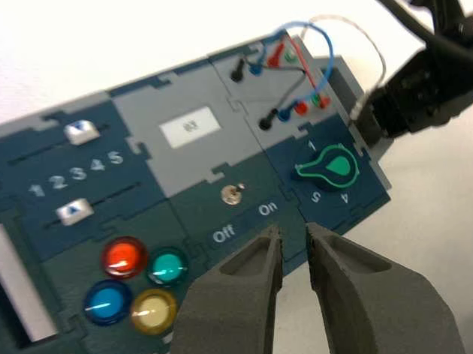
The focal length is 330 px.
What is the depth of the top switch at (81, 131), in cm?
23.9
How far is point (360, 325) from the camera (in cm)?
7.8
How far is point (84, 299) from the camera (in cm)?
23.5
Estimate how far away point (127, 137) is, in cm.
27.5
